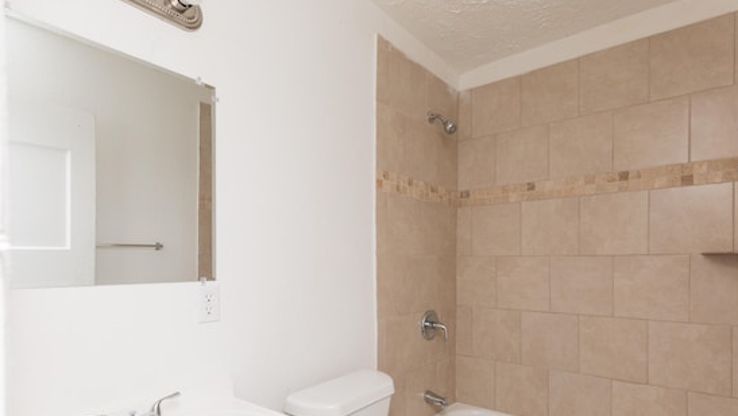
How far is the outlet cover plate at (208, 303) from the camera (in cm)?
116.8
